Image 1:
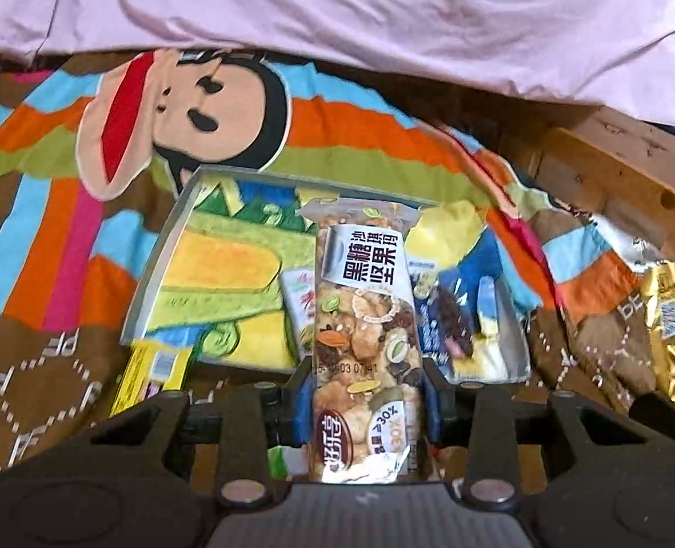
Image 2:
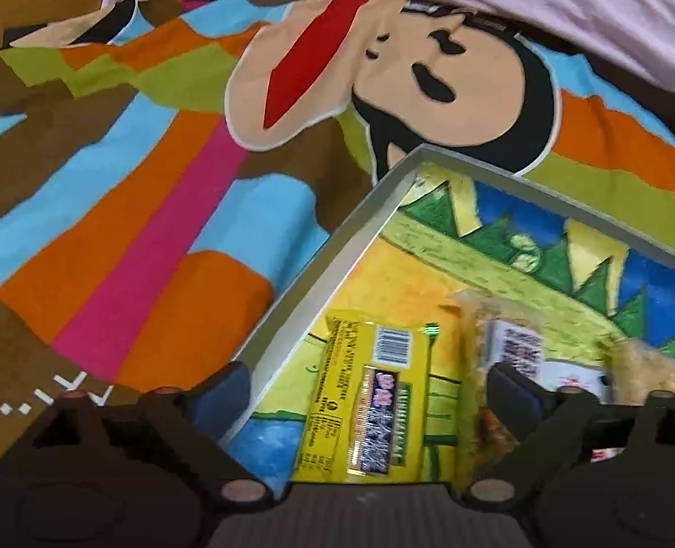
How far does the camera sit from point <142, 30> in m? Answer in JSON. {"result_m": 0.447}
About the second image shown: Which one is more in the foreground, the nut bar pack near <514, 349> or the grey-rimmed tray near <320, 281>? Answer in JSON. {"result": "nut bar pack"}
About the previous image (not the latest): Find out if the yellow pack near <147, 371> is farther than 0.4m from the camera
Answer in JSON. {"result": false}
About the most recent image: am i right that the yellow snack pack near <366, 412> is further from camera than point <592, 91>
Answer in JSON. {"result": false}
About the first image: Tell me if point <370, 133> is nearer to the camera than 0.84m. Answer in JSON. {"result": true}
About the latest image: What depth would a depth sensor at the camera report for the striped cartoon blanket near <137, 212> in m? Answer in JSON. {"result_m": 0.229}
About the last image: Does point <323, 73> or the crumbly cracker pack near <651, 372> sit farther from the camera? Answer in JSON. {"result": "point <323, 73>"}
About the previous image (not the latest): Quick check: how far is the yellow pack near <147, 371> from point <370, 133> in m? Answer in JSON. {"result_m": 0.428}
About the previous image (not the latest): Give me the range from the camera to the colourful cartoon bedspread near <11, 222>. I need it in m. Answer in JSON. {"result_m": 0.353}
